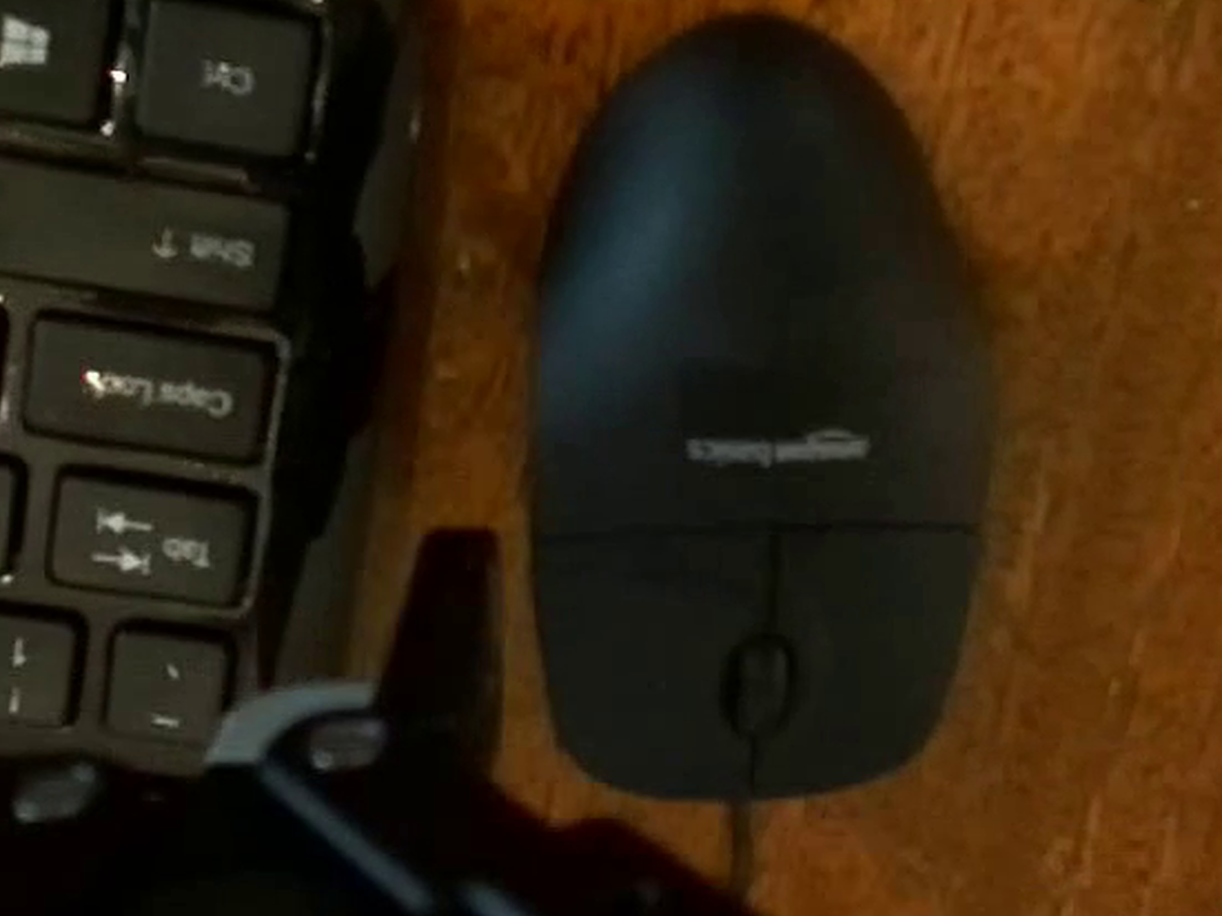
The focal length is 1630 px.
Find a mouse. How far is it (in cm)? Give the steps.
Location: (759, 324)
Edge pixels: (747, 811), (780, 19)
Span in the image = √((780 - 747)² + (811 - 19)²) = 793 px
Physical span ≈ 10.3 cm
Distance from the camera = focal length × physical span / span in the image = 1630 × 10.3 / 793 = 21.2 cm
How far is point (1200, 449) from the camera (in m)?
0.23
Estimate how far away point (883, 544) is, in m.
0.21
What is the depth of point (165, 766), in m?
0.21
